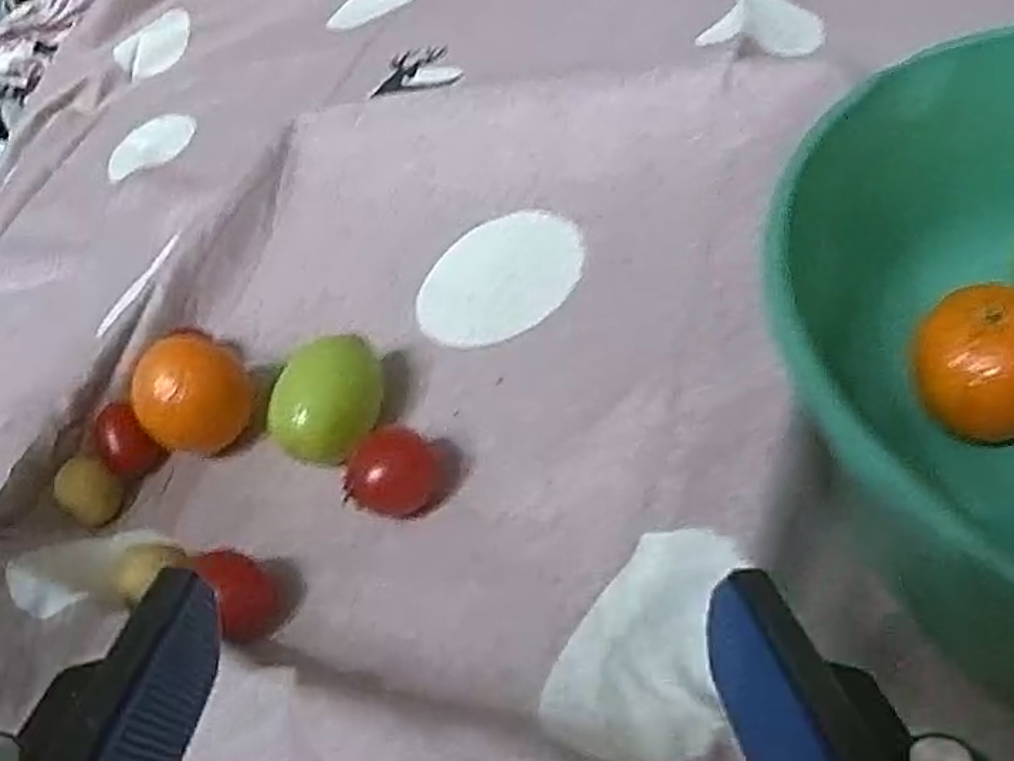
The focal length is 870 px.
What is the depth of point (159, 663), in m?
0.091
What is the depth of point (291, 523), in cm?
28.5
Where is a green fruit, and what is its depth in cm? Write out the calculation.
Location: (328, 389)
Edges: (316, 463), (337, 336)
Size in the image = sqrt((337 - 316)^2 + (463 - 336)^2) = 129 px
Actual size: about 4.4 cm
Distance from the camera = focal length * actual size / size in the image = 870 * 4.4 / 129 = 29.7 cm
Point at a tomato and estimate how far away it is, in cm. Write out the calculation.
Location: (392, 473)
Edges: (354, 453), (437, 495)
Size in the image = sqrt((437 - 354)^2 + (495 - 453)^2) = 93 px
Actual size: about 2.9 cm
Distance from the camera = focal length * actual size / size in the image = 870 * 2.9 / 93 = 27.1 cm
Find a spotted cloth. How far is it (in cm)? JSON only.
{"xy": [463, 37], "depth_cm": 50.7}
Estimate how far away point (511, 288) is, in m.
0.330
